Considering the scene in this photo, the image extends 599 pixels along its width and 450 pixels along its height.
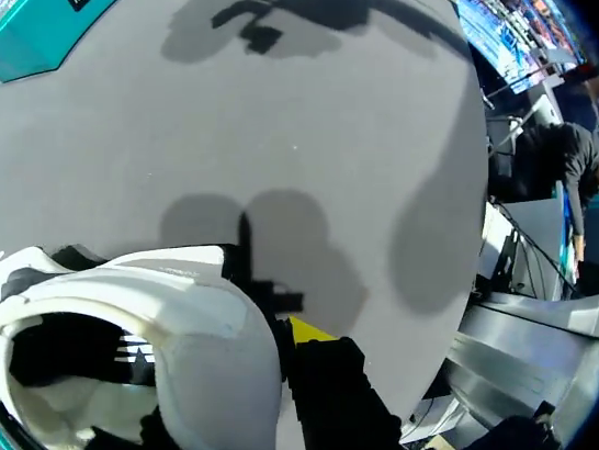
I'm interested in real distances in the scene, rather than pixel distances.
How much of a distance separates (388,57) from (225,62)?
187 millimetres

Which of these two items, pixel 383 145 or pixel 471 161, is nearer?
pixel 383 145

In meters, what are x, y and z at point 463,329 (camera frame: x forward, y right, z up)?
(0.435, 0.423, -0.255)

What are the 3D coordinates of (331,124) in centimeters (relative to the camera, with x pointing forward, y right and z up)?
(19.1, 3.0, 8.8)

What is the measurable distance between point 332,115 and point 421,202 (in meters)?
0.12

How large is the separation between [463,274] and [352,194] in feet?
0.56

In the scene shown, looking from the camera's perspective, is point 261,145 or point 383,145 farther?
point 383,145

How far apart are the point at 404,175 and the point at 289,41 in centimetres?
18.0

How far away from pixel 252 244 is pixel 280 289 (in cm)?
4.2

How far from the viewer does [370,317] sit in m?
0.19

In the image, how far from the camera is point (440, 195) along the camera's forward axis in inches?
8.40

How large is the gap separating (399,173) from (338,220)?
0.260 feet

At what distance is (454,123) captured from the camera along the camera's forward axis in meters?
0.23

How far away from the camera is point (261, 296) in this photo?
175mm

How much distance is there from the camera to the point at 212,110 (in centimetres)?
17.0

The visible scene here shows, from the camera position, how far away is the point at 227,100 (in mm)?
173

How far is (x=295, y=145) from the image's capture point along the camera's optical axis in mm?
184

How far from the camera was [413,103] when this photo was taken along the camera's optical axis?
0.697ft

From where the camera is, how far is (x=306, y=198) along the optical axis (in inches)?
7.24

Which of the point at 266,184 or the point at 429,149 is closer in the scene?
the point at 266,184

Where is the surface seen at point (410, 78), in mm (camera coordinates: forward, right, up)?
(215, 137, 176)
